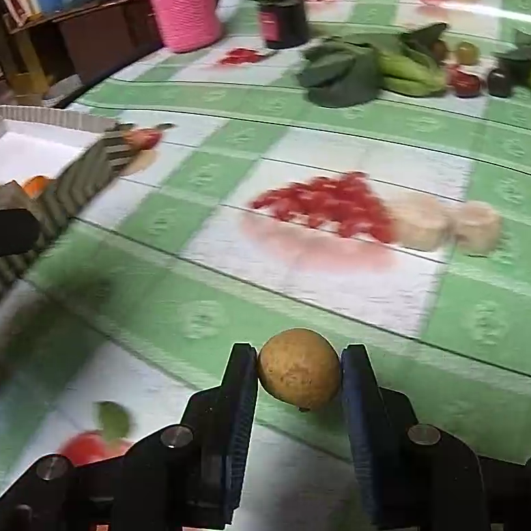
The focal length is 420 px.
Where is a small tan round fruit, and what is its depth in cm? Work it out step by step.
Position in the image: (297, 362)
Endpoints: (285, 401), (316, 332)
Apparent span = sqrt((316 - 285)^2 + (401 - 332)^2) = 76 px
True span ≈ 2.2 cm
Depth = focal length * true span / apparent span = 420 * 2.2 / 76 = 12.2 cm
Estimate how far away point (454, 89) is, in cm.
31.5
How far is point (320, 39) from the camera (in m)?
0.449
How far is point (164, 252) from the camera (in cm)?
23.3
